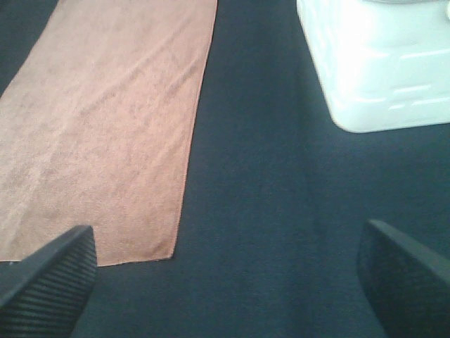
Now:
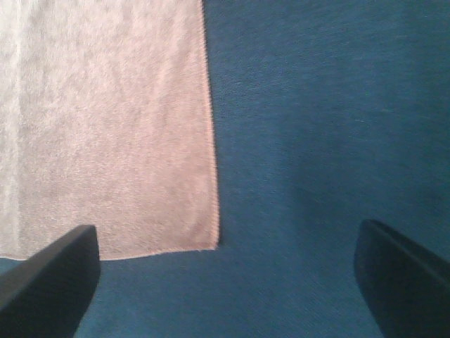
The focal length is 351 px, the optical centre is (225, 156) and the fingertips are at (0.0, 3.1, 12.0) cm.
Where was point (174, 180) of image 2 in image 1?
[150, 215]
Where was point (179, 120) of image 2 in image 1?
[164, 180]
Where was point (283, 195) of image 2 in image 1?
[222, 230]
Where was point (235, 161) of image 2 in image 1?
[195, 208]
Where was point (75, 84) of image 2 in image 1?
[97, 152]
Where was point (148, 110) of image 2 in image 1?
[145, 173]
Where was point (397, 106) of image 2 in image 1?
[289, 188]
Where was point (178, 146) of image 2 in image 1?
[160, 195]
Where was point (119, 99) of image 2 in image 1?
[126, 164]
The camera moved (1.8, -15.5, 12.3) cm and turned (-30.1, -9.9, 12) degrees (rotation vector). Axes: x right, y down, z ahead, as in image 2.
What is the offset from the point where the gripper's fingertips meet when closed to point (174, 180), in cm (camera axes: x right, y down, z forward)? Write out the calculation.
Match in image 1: (150, 215)
Lens distortion: small
Corrected for the turn = (150, 215) rotated by (30.1, 9.9, -12) degrees = (205, 35)
Shift in y = 35 − 180 = -145 px
Pixels from centre = 35 − 156 = -121 px
Depth = (focal length × move down − pixels from centre × move ahead) / shift = (351 × (-15.5) − (-121) × 12.3) / (-145) = (-5440.5 − (-1488.3)) / (-145) = -3952.2 / (-145) = 27.3 cm
Right of the camera = (x − centre x) × depth / focal length = (174 − 225) × 27.3 / 351 = -4.0 cm
Down from the camera = (y − centre y) × depth / focal length = (180 − 156) × 27.3 / 351 = 1.9 cm
Offset = (right, down, depth) − fingertips = (-4.0, 1.9, 27.3) − (0.0, 3.1, 12.0) = (-4.0, -1.2, 15.3) cm
If I closed now, would that point be between the fingertips? no
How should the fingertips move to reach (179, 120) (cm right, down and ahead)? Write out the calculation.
Match in image 1: (164, 180)
Lens distortion: small
Corrected for the turn = (164, 180) rotated by (30.1, 9.9, -12) degrees = (209, -7)
Shift in y = -7 − 120 = -127 px
Pixels from centre = -7 − 156 = -163 px
Depth = (focal length × move down − pixels from centre × move ahead) / shift = (351 × (-15.5) − (-163) × 12.3) / (-127) = (-5440.5 − (-2004.9)) / (-127) = -3435.6 / (-127) = 27.1 cm
Right of the camera = (x − centre x) × depth / focal length = (179 − 225) × 27.1 / 351 = -3.6 cm
Down from the camera = (y − centre y) × depth / focal length = (120 − 156) × 27.1 / 351 = -2.8 cm
Offset = (right, down, depth) − fingertips = (-3.6, -2.8, 27.1) − (0.0, 3.1, 12.0) = (-3.6, -5.9, 15.1) cm
If I closed now, would that point be between the fingertips? no
